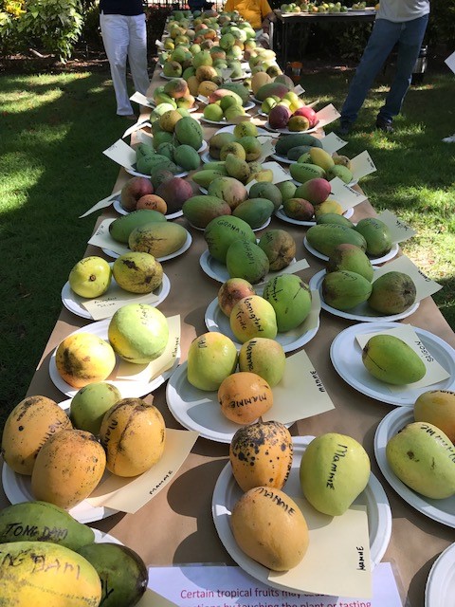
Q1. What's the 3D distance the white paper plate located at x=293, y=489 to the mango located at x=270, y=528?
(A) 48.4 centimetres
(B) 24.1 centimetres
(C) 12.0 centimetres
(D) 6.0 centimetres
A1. (C)

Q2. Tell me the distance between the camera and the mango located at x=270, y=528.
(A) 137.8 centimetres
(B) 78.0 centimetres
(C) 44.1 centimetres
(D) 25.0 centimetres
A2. (B)

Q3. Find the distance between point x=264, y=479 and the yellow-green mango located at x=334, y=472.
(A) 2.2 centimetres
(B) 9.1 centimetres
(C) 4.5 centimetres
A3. (B)

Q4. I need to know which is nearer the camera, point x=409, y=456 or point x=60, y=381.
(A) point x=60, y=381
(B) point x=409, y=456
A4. (B)

